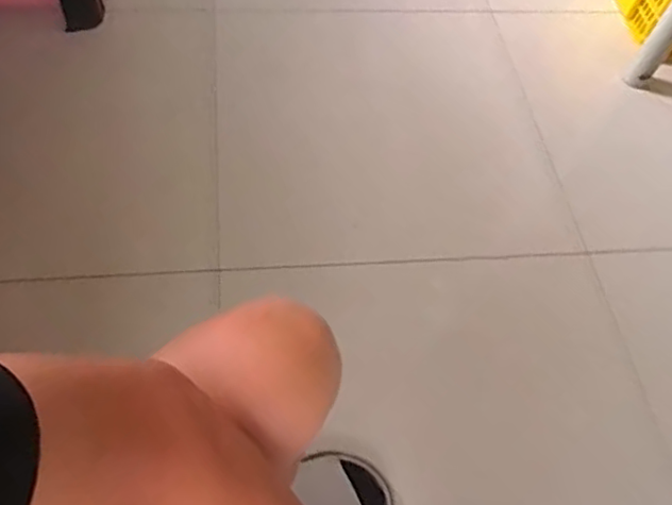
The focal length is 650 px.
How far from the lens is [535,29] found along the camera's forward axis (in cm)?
136.0

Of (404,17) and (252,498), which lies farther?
(404,17)

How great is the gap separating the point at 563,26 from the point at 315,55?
0.549m

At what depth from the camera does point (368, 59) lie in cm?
124.5

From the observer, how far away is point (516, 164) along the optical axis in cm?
115.8

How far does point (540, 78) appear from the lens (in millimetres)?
1340

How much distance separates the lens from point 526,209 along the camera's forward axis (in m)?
1.127

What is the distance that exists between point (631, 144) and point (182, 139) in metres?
0.982

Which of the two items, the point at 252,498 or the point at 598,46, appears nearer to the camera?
the point at 252,498

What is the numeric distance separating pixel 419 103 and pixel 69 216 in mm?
872

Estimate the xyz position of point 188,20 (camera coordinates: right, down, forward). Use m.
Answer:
(-0.328, -0.518, 1.369)

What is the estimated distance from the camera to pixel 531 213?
1.123 meters

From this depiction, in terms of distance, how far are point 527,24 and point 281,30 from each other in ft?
1.764

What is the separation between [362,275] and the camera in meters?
1.048

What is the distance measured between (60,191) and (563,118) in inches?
44.60

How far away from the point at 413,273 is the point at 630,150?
0.564m

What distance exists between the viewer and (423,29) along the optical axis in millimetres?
1277

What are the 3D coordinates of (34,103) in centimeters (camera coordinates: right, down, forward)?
(-66.0, -32.8, 135.3)

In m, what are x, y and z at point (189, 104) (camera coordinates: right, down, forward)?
(-0.348, -0.355, 1.488)

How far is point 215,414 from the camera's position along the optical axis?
1.175 feet
